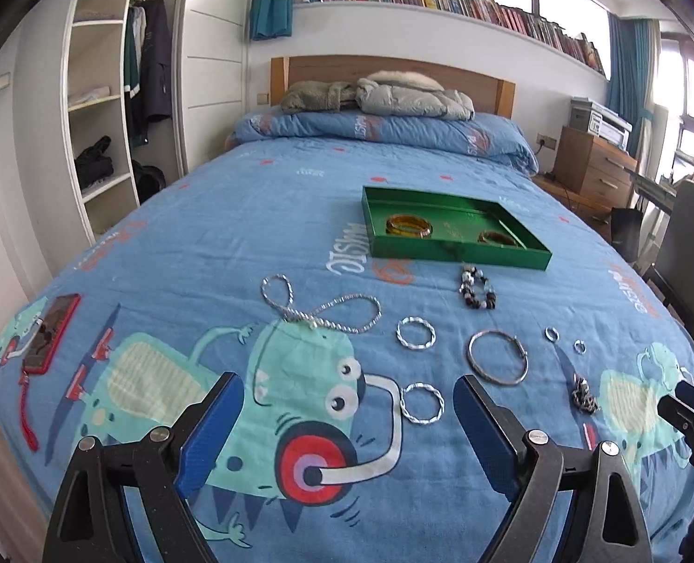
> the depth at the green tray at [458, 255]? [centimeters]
Roughly 38.2 centimeters from the viewpoint.
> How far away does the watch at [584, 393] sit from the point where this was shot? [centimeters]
Looks like 20.2 centimeters.
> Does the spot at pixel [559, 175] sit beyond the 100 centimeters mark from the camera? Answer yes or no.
Yes
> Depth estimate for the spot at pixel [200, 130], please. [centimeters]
127.2 centimeters or so.
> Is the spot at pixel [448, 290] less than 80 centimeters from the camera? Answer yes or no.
Yes
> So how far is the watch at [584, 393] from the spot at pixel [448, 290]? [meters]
Around 0.207 meters, point to point.
